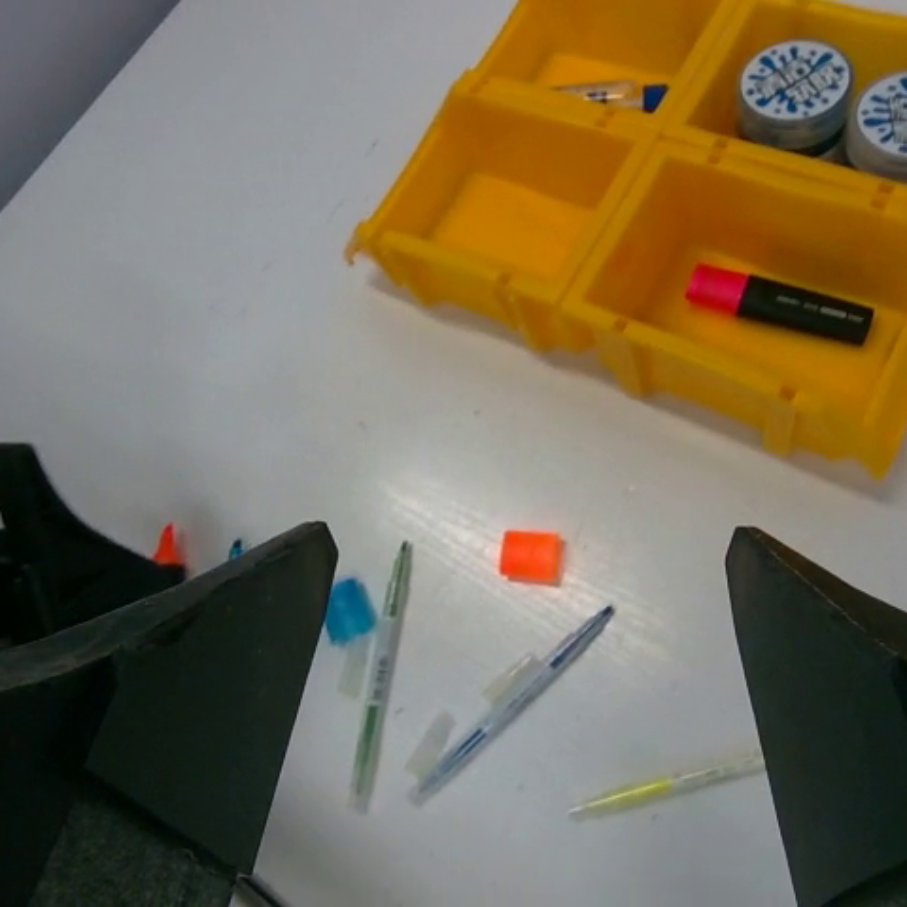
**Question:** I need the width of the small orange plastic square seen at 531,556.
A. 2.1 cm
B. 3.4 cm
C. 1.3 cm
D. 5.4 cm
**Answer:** B

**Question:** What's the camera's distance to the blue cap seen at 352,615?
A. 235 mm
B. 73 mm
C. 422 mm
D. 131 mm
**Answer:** C

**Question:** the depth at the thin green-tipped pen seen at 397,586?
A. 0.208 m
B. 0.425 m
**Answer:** B

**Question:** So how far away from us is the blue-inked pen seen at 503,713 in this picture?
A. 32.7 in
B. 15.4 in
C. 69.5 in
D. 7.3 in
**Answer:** B

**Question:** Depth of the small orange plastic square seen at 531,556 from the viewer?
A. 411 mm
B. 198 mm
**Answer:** A

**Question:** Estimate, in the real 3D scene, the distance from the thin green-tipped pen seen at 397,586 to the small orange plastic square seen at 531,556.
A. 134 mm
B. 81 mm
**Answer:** B

